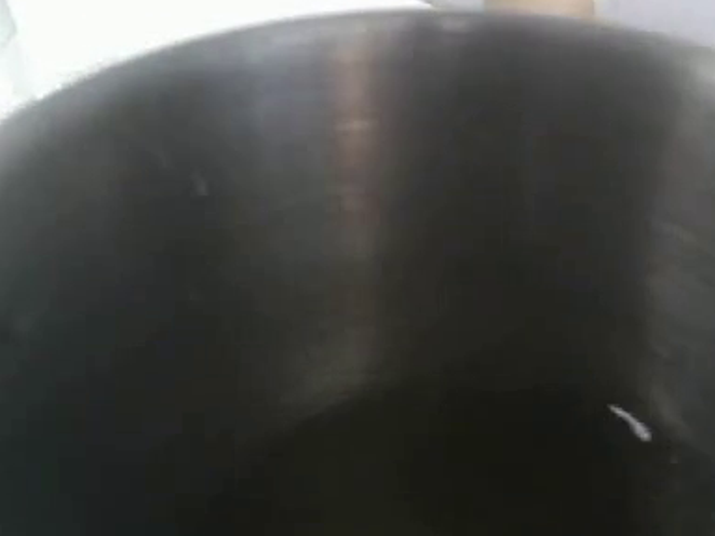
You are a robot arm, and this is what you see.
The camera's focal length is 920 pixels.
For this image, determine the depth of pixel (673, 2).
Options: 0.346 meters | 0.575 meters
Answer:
0.575 meters
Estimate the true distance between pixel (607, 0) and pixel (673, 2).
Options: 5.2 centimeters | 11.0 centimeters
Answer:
5.2 centimeters
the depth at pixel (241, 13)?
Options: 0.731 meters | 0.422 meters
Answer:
0.731 meters
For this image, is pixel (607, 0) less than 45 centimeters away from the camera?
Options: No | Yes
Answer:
No
